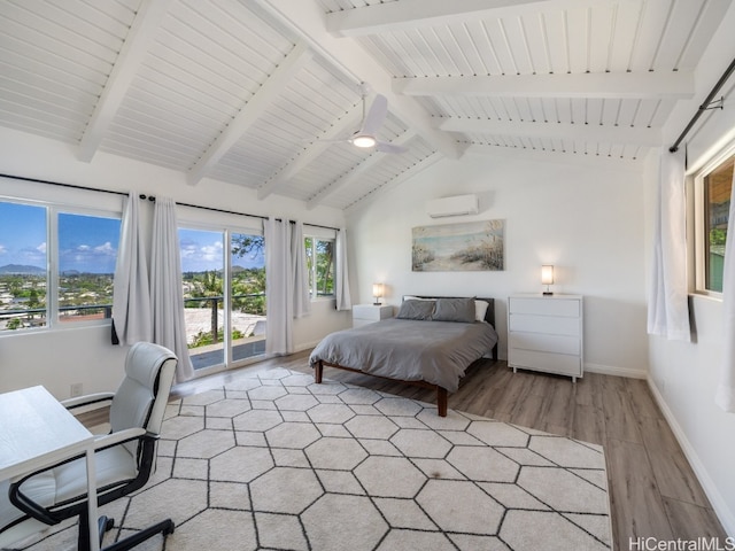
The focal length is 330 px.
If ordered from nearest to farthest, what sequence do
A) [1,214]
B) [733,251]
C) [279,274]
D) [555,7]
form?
[733,251]
[555,7]
[1,214]
[279,274]

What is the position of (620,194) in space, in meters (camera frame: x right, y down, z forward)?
(3.12, -1.00, 4.02)

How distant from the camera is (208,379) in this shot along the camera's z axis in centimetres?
411

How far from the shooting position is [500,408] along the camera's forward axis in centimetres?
316

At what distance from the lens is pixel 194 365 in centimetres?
440

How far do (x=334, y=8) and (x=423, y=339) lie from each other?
3.01 metres

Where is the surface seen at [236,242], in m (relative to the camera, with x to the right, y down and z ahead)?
(-1.92, -0.48, 4.77)

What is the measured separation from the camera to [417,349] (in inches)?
126

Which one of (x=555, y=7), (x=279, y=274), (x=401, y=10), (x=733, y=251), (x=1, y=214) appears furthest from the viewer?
(x=279, y=274)

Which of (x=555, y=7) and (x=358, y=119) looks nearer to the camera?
(x=555, y=7)

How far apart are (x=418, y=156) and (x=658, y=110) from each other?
306 centimetres

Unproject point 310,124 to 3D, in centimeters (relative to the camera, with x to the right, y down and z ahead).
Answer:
(-68, -180, 389)

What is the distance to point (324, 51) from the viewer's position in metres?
2.56

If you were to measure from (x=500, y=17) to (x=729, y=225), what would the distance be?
66.9 inches

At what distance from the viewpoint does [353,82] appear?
299 cm

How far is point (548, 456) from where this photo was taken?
91.7 inches

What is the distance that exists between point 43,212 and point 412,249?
4.60m

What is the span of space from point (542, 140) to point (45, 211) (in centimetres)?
546

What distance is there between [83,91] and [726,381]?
15.2 feet

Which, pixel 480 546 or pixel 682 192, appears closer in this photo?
pixel 480 546

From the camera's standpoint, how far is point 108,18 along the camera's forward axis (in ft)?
7.44

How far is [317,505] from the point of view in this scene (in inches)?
74.0

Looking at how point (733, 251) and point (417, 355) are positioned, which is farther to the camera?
point (417, 355)
